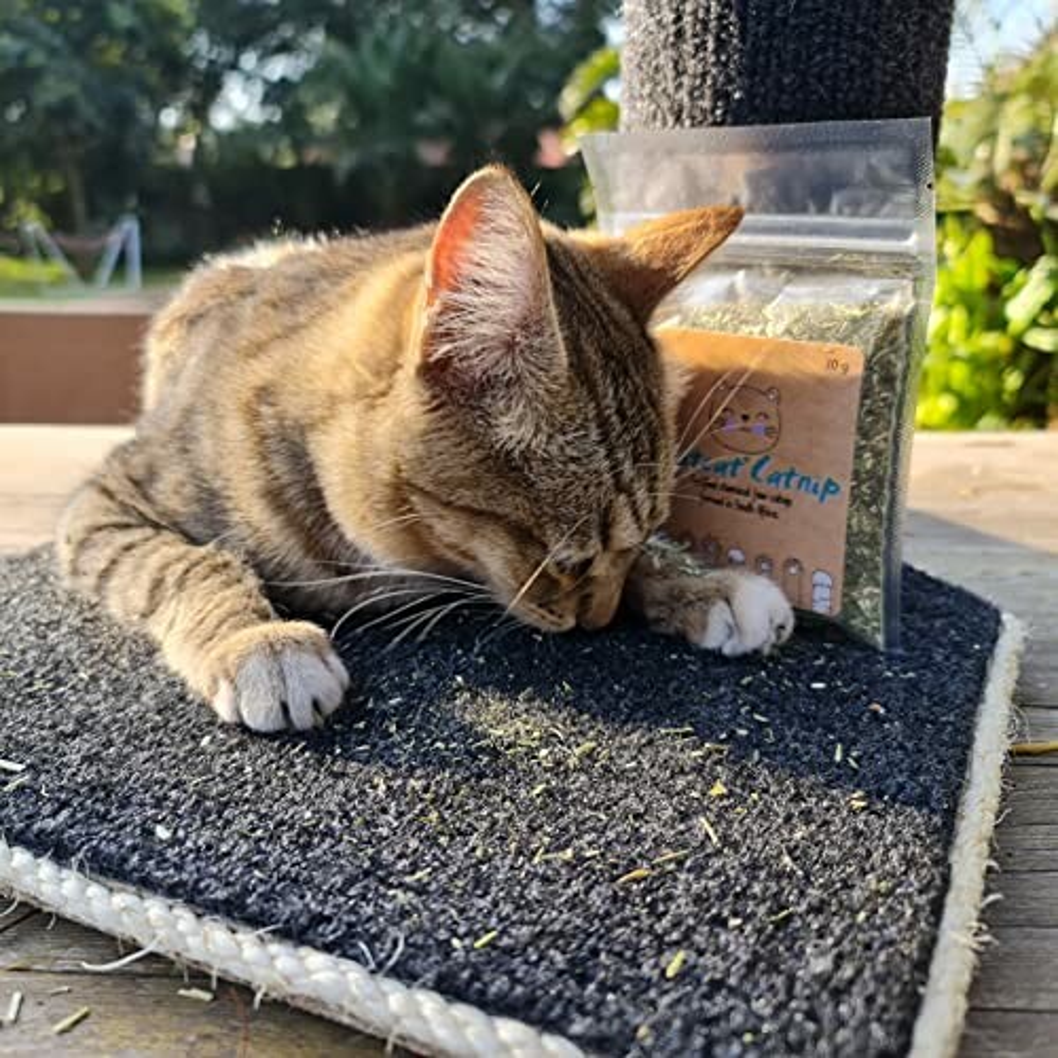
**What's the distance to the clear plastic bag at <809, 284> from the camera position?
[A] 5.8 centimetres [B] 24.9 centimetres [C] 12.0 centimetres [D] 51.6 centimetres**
D

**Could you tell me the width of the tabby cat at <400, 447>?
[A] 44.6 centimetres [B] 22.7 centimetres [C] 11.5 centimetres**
C

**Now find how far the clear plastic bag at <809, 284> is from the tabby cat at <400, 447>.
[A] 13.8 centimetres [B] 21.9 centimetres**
A

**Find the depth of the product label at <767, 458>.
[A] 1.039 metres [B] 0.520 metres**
B

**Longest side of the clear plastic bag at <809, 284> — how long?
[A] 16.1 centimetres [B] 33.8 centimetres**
A

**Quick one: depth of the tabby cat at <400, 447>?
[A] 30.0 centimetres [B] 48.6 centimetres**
B

